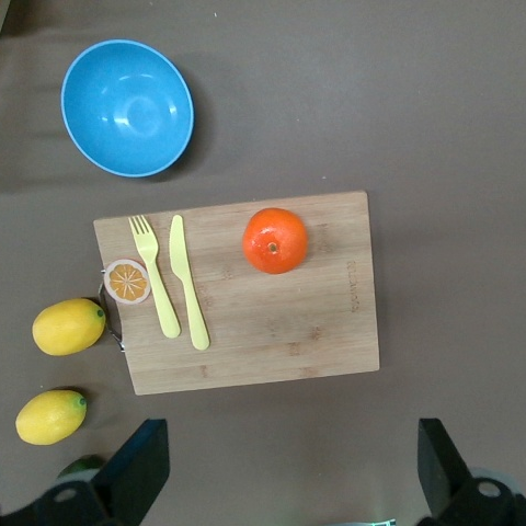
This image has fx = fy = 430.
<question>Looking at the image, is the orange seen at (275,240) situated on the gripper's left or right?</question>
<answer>Left.</answer>
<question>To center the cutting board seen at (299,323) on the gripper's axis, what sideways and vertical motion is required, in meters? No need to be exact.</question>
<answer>0.02m to the left and 0.04m down.</answer>
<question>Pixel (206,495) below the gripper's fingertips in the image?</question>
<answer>Yes.</answer>
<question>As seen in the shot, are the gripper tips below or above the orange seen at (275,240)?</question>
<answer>Below.</answer>
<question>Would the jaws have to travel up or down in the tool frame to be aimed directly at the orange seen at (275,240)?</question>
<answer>Up.</answer>
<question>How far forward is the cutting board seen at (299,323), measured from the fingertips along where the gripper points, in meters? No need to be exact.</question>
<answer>About 0.38m.</answer>
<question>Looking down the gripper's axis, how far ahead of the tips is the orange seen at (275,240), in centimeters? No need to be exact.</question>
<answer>About 30cm.</answer>
